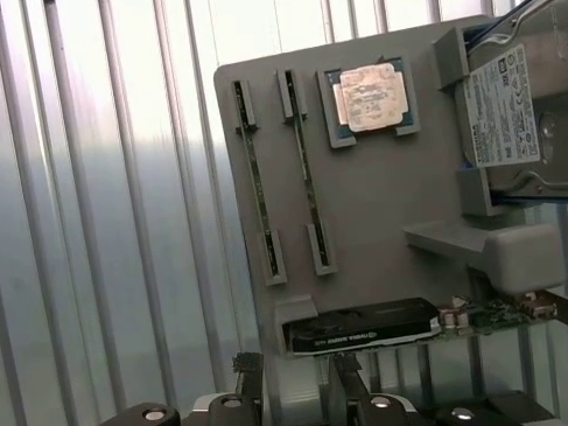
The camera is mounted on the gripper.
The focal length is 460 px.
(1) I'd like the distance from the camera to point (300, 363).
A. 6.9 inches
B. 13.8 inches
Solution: B.
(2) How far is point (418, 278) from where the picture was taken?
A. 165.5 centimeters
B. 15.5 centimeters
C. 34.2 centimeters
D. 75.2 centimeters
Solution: C.
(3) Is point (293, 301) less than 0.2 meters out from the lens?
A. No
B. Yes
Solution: A.
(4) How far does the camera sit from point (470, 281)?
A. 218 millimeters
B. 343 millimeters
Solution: B.
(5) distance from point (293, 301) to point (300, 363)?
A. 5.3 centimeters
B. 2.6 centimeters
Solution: A.
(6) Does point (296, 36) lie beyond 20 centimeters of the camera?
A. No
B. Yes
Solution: B.
